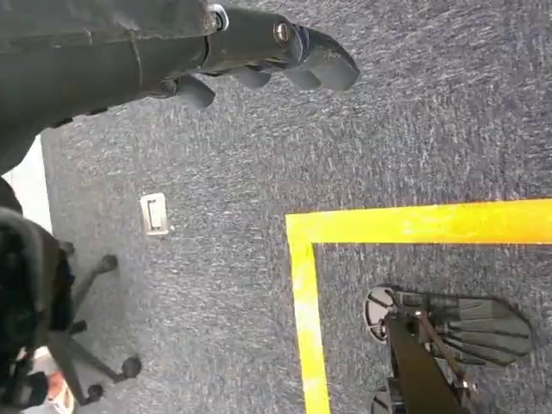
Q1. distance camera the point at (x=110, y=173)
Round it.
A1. 1.01 metres

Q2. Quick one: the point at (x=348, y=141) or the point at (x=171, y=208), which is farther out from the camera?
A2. the point at (x=171, y=208)

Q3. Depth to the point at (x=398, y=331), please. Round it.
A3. 0.46 metres

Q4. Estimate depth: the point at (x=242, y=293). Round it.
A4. 0.77 metres

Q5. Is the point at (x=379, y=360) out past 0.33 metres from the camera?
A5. yep

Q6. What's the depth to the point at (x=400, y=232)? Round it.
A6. 0.57 metres

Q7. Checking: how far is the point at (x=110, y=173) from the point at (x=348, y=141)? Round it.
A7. 0.70 metres

